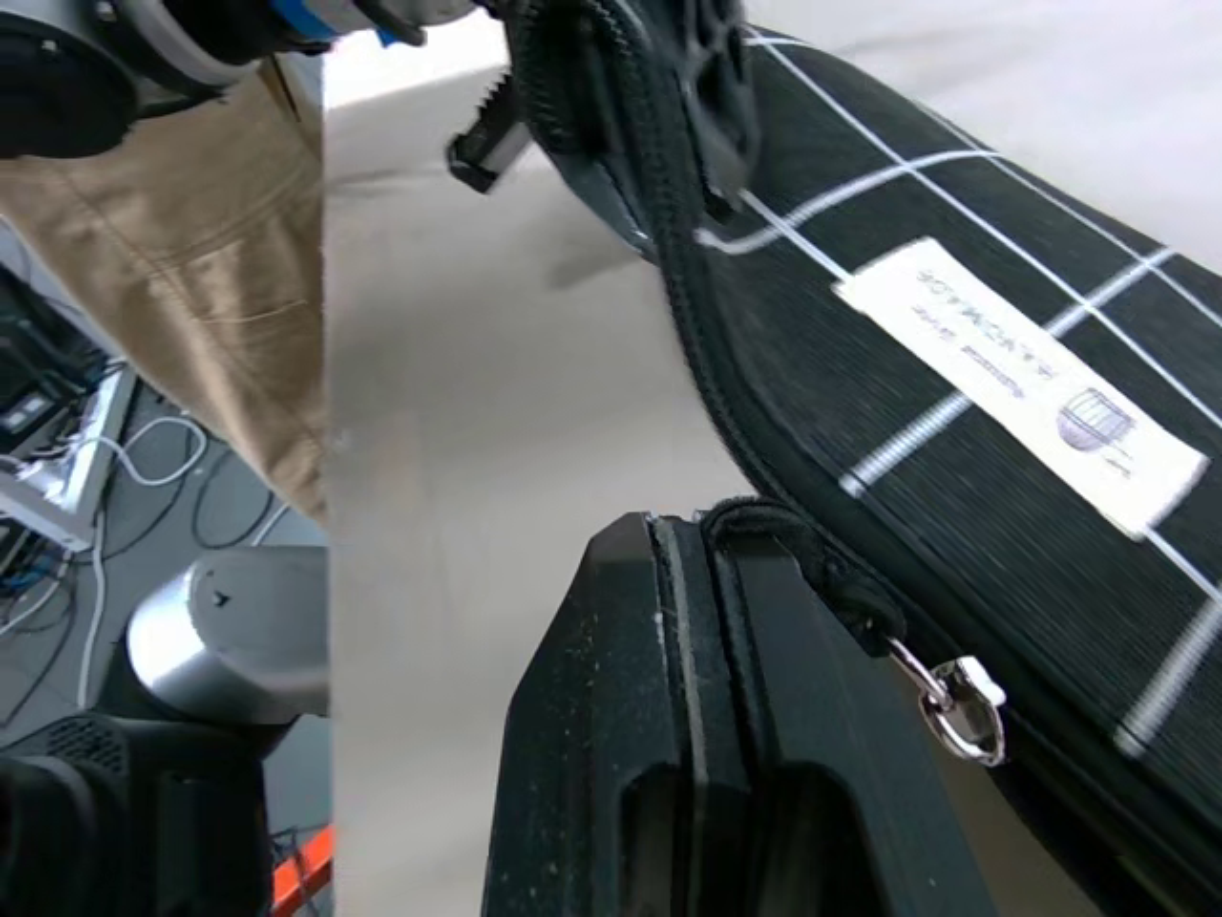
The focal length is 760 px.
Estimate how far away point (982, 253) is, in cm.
13.7
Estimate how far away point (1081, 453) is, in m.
0.11
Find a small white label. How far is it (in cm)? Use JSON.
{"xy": [1020, 384], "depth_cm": 11.9}
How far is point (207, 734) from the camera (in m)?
0.32
